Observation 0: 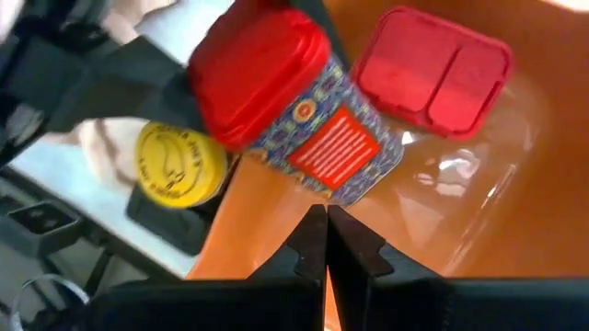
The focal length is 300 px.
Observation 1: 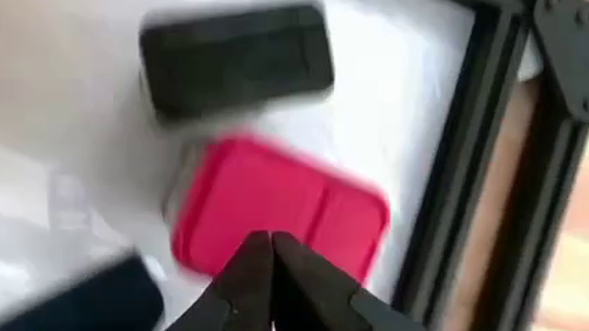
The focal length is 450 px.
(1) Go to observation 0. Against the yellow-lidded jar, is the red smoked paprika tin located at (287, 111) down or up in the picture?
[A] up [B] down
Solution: [A] up
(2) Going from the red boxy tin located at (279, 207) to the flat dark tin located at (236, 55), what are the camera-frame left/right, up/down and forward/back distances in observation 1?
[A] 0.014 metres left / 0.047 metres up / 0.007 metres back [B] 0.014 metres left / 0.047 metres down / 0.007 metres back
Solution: [A] 0.014 metres left / 0.047 metres up / 0.007 metres back
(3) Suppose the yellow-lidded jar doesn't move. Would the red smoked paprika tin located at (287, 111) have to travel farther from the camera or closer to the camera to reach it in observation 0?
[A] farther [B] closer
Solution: [A] farther
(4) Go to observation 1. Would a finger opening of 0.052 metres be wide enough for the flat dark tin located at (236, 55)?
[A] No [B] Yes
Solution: [B] Yes
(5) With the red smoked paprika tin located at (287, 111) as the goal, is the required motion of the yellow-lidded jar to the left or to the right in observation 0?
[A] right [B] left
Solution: [A] right
